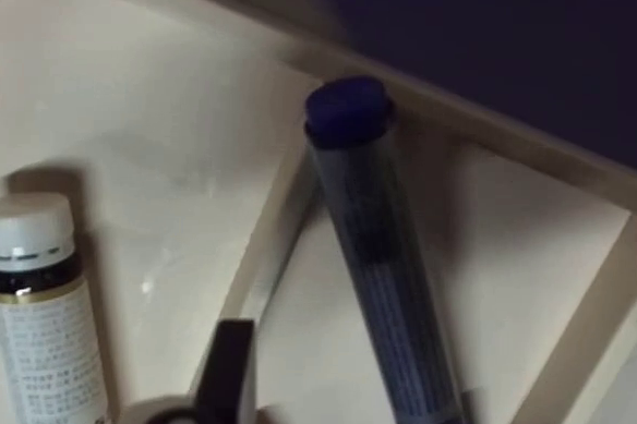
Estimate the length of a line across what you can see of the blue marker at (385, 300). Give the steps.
Real span ≈ 1.7 cm
Endpoints: (360, 307), (431, 290)
Span in the image = sqrt((431 - 360)^2 + (307 - 290)^2) = 73 px
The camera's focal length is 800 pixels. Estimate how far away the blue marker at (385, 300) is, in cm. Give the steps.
Depth = focal length * real span / span in the image = 800 * 1.7 / 73 = 18.6 cm
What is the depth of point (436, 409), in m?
0.202
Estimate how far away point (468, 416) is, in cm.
23.0
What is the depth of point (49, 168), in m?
0.203
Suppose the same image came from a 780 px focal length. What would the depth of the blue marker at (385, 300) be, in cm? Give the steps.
Depth = focal length * real span / span in the image = 780 * 1.7 / 73 = 18.2 cm
